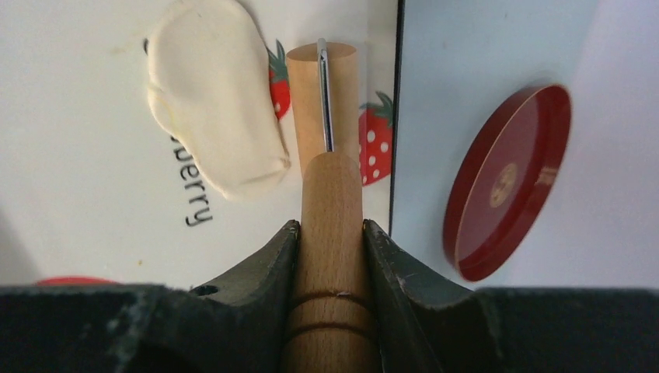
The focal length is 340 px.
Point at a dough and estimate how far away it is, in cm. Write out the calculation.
Pixel: (214, 101)
Endpoints: (151, 112), (268, 88)
Size in pixels = √((268 − 151)² + (112 − 88)²) = 119 px
Actual size ≈ 6.7 cm
Distance from the camera = focal length × actual size ÷ size in pixels = 340 × 6.7 ÷ 119 = 19.1 cm
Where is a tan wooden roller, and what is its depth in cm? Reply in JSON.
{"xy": [306, 99], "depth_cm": 19.1}
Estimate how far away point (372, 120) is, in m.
0.265
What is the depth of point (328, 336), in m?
0.091
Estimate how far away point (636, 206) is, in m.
0.492
